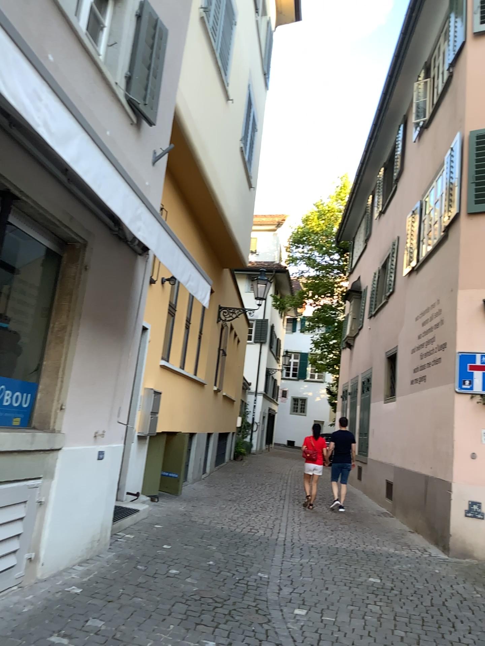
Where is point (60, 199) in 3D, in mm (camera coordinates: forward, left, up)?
(4066, 1369, 884)

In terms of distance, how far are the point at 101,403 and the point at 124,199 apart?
2448 millimetres

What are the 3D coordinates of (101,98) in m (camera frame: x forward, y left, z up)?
(4.32, 1.13, 1.75)

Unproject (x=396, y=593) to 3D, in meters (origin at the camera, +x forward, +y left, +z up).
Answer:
(4.88, -1.41, -2.52)

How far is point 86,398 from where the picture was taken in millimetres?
4566

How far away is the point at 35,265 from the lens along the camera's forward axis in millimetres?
4672

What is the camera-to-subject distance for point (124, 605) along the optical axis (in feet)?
12.4

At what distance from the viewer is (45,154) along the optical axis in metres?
3.67

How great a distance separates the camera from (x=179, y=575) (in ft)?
15.0

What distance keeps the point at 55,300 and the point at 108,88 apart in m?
1.83

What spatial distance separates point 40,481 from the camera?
12.8ft

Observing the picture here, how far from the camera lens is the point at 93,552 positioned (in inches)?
191

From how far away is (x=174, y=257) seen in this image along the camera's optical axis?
3.91 metres

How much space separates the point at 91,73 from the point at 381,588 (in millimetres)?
5096

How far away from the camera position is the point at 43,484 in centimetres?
394
